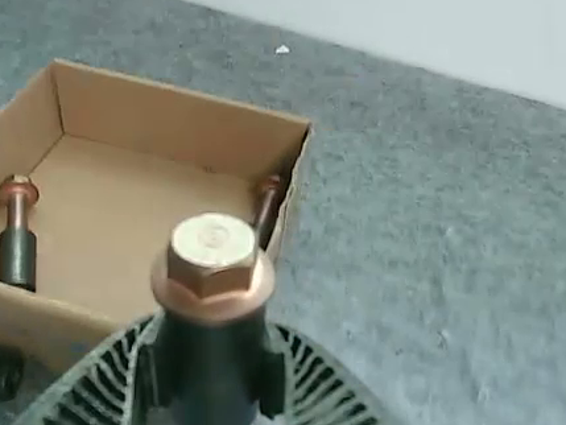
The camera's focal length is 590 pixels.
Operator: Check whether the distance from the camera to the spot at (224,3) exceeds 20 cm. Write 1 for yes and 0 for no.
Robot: 1
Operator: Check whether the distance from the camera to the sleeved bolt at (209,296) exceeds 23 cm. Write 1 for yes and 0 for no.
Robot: 0
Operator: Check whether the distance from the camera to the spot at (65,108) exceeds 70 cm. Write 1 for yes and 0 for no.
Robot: 0
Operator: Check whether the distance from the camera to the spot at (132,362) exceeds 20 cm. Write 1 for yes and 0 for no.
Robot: 0
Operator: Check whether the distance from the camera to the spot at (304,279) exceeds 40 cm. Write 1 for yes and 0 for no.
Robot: 0
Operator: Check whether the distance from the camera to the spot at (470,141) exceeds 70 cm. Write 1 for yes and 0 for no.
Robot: 0
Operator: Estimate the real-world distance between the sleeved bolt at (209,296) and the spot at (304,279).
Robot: Approximately 21.0 cm.
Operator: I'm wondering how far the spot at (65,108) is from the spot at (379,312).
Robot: Best guess: 21.3 cm.
